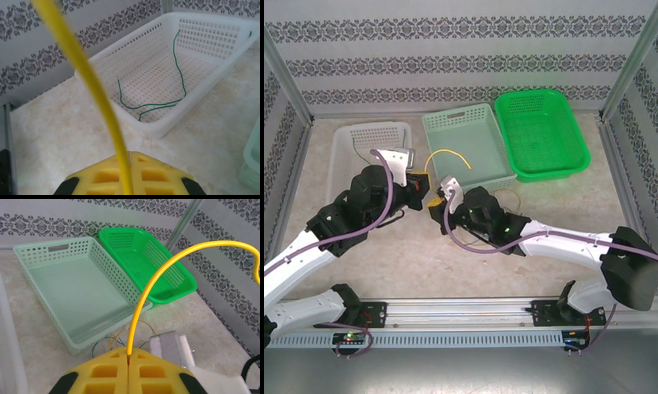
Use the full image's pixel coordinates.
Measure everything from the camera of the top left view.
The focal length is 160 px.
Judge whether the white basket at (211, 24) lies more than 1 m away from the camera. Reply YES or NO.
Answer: NO
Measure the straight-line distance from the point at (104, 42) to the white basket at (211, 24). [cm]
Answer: Somewhere around 39 cm.
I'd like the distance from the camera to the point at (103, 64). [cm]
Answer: It's about 41 cm away.
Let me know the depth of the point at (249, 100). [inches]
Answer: Somewhere near 13 in.
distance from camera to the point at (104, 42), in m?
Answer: The depth is 0.63 m.
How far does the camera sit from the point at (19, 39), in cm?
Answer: Estimated at 47 cm.
